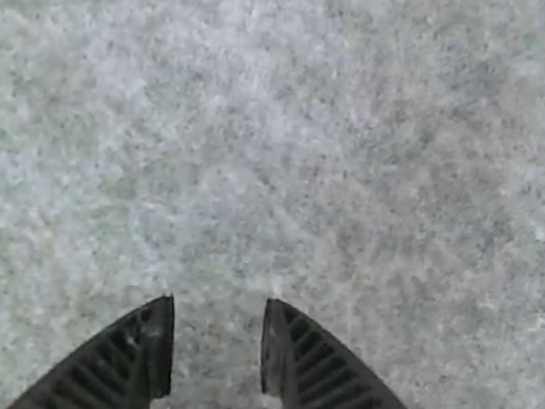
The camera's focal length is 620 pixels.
Prompt: If I'm looking through this camera, how far away is the point at column 537, row 223? (Unit: cm)
Response: 17.9 centimeters

Prompt: Report the depth value at the point at column 287, row 176. (Unit: cm)
Response: 16.2 centimeters

Prompt: Please tell me the depth of the point at column 211, row 284 as seen from the camera. (Unit: cm)
Response: 15.4 centimeters

Prompt: how far away is the point at column 230, row 395 from the camera in this shot
(Unit: cm)
Response: 15.3 centimeters

Prompt: please estimate depth for the point at column 235, row 144
(Unit: cm)
Response: 15.9 centimeters

Prompt: So how far is the point at column 235, row 144 from the point at column 230, row 395? (Unit: cm)
Response: 6.3 centimeters

Prompt: Let me know the depth of the point at column 289, row 82. (Unit: cm)
Response: 16.4 centimeters

